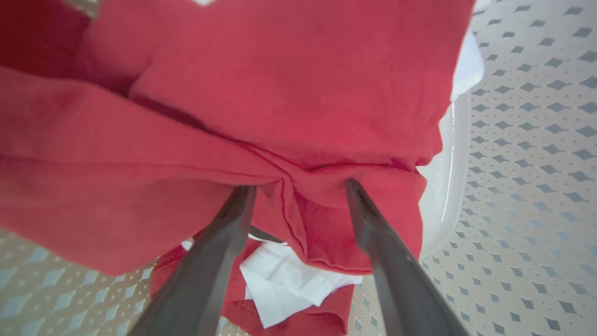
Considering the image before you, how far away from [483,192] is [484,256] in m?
0.04

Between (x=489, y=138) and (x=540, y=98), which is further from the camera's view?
(x=489, y=138)

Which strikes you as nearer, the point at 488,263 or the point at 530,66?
the point at 530,66

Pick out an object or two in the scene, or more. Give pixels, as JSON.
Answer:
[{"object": "red fabric", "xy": [280, 93]}]

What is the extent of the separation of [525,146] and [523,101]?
0.03 m

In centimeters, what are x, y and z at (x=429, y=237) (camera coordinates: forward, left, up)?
(18.9, -11.1, -5.0)

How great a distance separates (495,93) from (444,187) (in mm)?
78

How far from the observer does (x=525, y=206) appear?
0.14 m

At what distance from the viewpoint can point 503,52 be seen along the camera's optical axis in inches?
4.97

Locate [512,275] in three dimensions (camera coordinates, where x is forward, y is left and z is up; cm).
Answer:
(13.6, -13.5, -6.1)

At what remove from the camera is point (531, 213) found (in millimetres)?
132

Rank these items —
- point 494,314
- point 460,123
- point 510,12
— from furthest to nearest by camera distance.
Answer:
point 460,123 > point 494,314 > point 510,12

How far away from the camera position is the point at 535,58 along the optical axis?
0.373 ft

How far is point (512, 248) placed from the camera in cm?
14.0

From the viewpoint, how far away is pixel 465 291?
14.9 centimetres

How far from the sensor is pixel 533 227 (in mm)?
131

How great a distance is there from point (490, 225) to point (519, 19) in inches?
4.99

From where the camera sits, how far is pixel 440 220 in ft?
0.61
